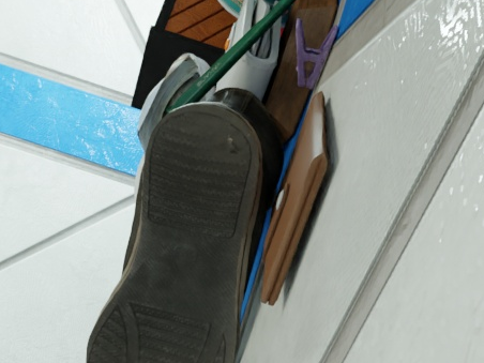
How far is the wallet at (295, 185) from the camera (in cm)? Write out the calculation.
Opposite edges: (325, 97), (261, 302)
Physical size ≈ 11.8 cm
Size in the image = sqrt((325 - 261)^2 + (302 - 97)^2) = 215 px
Focal length ≈ 980 px
Depth = focal length * physical size / size in the image = 980 * 11.8 / 215 = 53.8 cm
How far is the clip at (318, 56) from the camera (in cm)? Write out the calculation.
Opposite edges: (297, 18), (313, 89)
Physical size ≈ 4.9 cm
Size in the image = sqrt((313 - 297)^2 + (89 - 18)^2) = 73 px
Depth = focal length * physical size / size in the image = 980 * 4.9 / 73 = 65.8 cm
